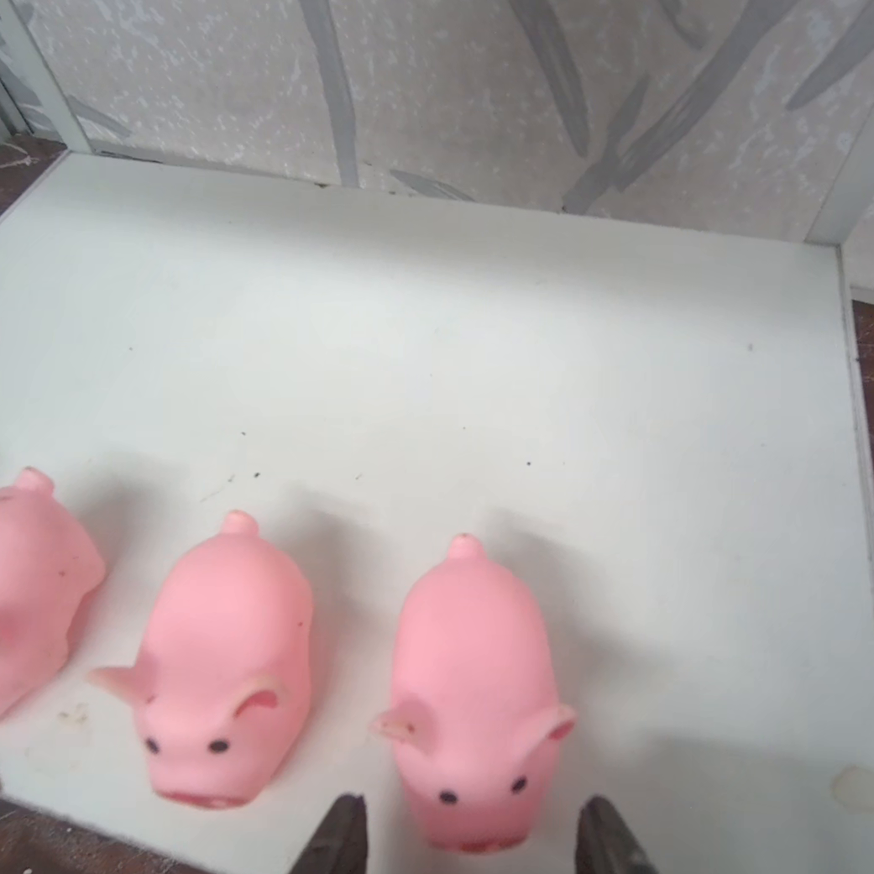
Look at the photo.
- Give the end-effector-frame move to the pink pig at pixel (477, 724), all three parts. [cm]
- Approximately 0.3 centimetres right, 1.7 centimetres up and 0.5 centimetres forward.
